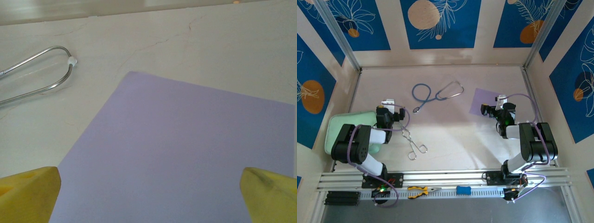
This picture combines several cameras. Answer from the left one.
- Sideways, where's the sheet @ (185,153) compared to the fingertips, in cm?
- Right 3.4 centimetres
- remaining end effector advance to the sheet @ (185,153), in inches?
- 2.6 inches
